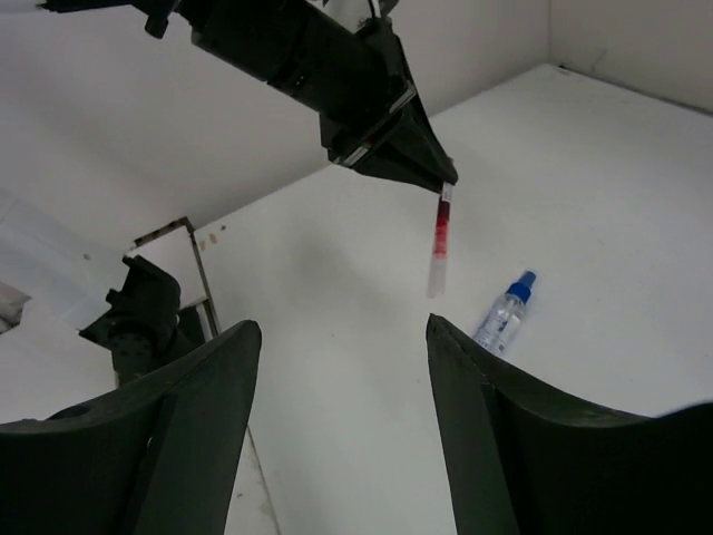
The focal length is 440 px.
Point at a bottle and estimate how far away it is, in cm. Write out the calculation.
Position in the image: (498, 328)
Endpoints: (495, 302), (522, 319)
Size in pixels = sqrt((522 - 495)^2 + (319 - 302)^2) = 32 px
Physical size: about 3.0 cm
Distance from the camera = focal length * physical size / size in pixels = 440 * 3.0 / 32 = 41.2 cm
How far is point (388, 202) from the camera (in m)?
0.624
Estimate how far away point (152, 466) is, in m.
0.073
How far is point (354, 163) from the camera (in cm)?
31.5
